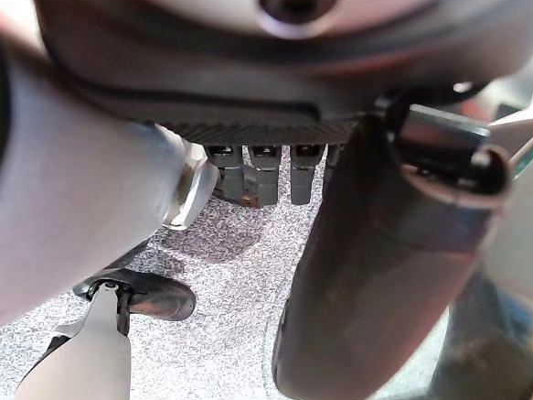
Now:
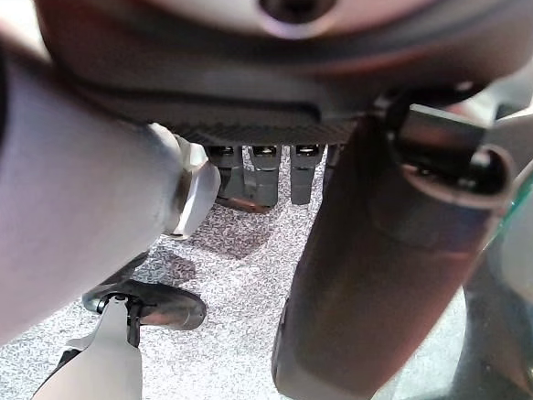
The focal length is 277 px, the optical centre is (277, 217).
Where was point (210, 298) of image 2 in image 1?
[201, 290]
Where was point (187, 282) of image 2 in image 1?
[179, 272]
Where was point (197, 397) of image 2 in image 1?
[182, 390]
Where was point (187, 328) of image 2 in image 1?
[176, 318]
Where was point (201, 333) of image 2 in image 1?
[190, 325]
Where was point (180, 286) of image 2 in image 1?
[171, 276]
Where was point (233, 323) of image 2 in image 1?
[222, 316]
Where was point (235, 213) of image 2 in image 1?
[230, 206]
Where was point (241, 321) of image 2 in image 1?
[231, 314]
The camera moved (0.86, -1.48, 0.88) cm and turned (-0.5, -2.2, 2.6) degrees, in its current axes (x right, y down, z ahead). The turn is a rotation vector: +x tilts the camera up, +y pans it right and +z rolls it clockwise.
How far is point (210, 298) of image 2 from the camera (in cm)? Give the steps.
In image 1: (201, 290)
Lens distortion: small
Corrected for the turn = (201, 290) rotated by (0.5, 2.2, -2.6) degrees = (216, 290)
Shift in y = 290 - 298 = -8 px, too small to triangulate
Depth ≈ 54.8 cm
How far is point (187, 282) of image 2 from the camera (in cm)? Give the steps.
In image 1: (179, 272)
Lens distortion: small
Corrected for the turn = (179, 272) rotated by (0.5, 2.2, -2.6) degrees = (193, 273)
Shift in y = 273 - 282 = -9 px, too small to triangulate
Depth ≈ 53.5 cm
